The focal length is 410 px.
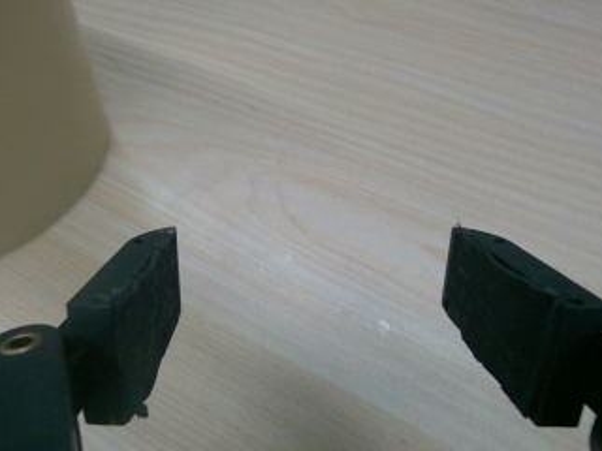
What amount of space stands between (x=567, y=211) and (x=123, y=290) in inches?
7.73

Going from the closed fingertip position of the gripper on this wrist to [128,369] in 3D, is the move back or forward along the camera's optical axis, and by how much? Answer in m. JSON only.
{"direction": "back", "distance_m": 0.046}

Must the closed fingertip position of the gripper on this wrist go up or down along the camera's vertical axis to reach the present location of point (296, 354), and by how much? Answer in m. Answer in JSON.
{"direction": "down", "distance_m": 0.039}

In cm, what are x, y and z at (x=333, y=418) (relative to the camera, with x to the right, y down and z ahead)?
(1.1, 6.3, 13.5)

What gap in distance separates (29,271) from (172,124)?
9.7 centimetres

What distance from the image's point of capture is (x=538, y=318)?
2.79 inches

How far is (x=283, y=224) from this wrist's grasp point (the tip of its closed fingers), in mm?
65

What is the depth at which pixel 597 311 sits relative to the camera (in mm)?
67

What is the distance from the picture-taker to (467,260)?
91mm

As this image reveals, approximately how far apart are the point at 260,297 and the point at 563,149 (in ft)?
0.57

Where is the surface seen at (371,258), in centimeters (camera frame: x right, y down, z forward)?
(2.9, 1.4, 17.0)

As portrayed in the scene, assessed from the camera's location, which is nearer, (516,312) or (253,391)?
(516,312)

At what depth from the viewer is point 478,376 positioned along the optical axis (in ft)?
0.48

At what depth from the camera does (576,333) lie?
6.8cm

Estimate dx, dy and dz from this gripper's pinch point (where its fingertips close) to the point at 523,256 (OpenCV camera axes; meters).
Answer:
(0.042, 0.000, -0.031)

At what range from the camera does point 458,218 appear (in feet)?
0.61

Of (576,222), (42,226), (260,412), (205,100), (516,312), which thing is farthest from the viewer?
(205,100)

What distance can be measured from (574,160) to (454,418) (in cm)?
14.8

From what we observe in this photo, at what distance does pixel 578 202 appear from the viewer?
0.20 m

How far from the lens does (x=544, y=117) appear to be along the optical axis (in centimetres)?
22.9

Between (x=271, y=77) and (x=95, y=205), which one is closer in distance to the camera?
(x=95, y=205)

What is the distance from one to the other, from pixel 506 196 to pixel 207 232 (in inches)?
5.41

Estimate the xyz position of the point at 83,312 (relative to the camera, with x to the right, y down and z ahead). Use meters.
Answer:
(-0.034, 0.014, 0.061)

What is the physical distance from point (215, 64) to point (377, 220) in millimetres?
138

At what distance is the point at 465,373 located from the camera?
146 mm

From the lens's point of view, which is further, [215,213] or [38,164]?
[215,213]

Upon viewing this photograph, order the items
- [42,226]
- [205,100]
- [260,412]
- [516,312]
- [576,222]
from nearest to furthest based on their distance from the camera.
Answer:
[516,312], [260,412], [42,226], [576,222], [205,100]
